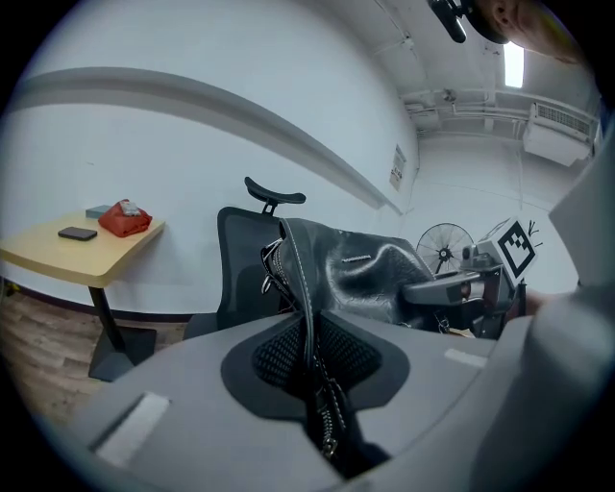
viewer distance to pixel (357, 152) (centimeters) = 110.6
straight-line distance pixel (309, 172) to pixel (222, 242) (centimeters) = 83.3
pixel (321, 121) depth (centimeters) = 82.0
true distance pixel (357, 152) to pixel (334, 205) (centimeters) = 52.2
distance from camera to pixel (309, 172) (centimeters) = 106.7
